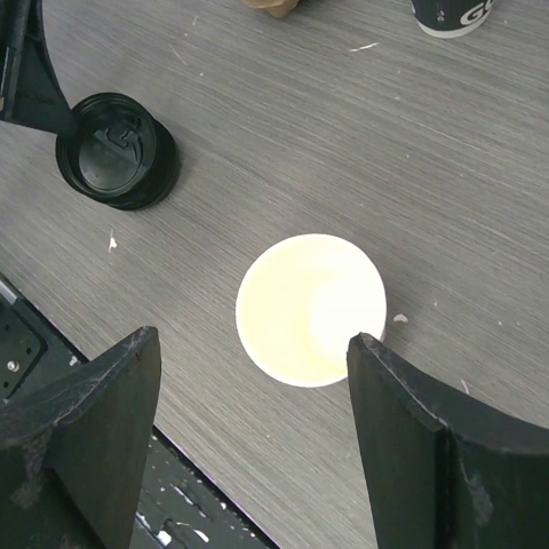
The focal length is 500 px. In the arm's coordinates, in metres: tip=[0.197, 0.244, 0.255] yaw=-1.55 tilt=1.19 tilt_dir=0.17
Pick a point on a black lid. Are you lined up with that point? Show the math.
Black lid: pixel (118, 154)
Spot straight below the gripper: (372, 391)
Error right in the image ~ -0.194 m
Error up in the image ~ 0.202 m
Image right, in the arm's axes = (cos(yaw), sin(yaw)) = (cos(-1.55), sin(-1.55)) = (0.021, -1.000)
Image up, in the arm's axes = (-sin(yaw), cos(yaw)) = (1.000, 0.021)
Move = error right * image right + error up * image up = -0.194 * (0.021, -1.000) + 0.202 * (1.000, 0.021) = (0.198, 0.198) m
Target = tip + move = (0.197, 0.244) + (0.198, 0.198) = (0.395, 0.442) m
Distance to move = sqrt(0.198**2 + 0.198**2) = 0.280 m
Lined up (within 0.02 m)? 0.280 >= 0.02, so no
